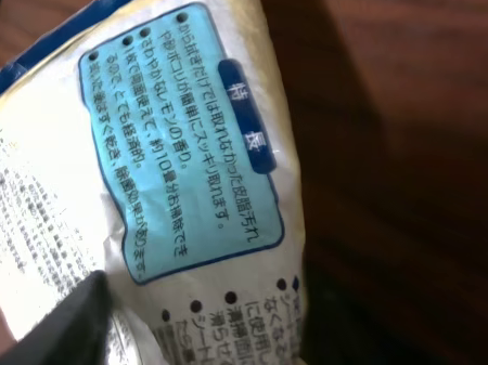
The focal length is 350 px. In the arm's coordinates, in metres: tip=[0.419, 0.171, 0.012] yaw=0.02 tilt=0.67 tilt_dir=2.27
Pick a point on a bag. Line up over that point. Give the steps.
Bag: pixel (122, 163)
Spot straight below the gripper: (193, 297)
Offset right in the image ≈ -0.006 m
Offset up in the image ≈ 0.034 m
Image right, in the arm's axes = (cos(yaw), sin(yaw)) = (cos(0.02), sin(0.02)) = (1.000, 0.020)
Image up, in the arm's axes = (-sin(yaw), cos(yaw)) = (-0.020, 1.000)
Move = offset right · image right + offset up · image up = -0.006 · (1.000, 0.020) + 0.034 · (-0.020, 1.000) = (-0.007, 0.034) m
Goal = tip + move = (0.419, 0.171) + (-0.007, 0.034) = (0.412, 0.205) m
Distance to move = √((-0.007)² + 0.034²) = 0.035 m
Lined up before the move (within 0.02 m)? 0.035 ≥ 0.02, so no
